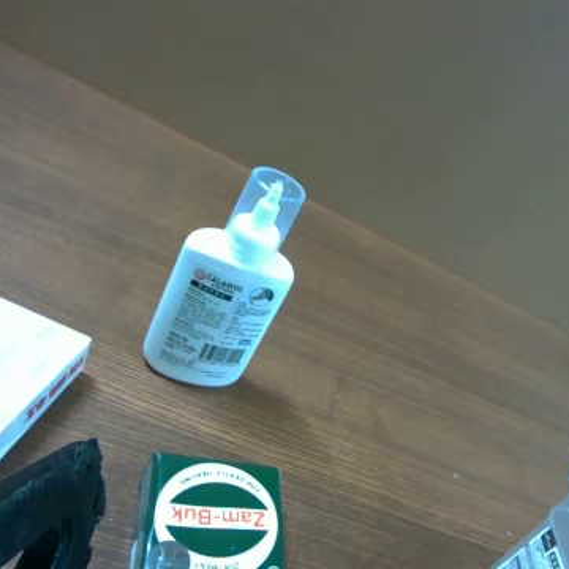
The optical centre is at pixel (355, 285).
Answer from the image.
Question: Tell me the x, y, z offset in mm from the gripper's fingertips to the label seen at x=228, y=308, along camera axes x right, y down, z forward.
Answer: (-69, -21, 186)

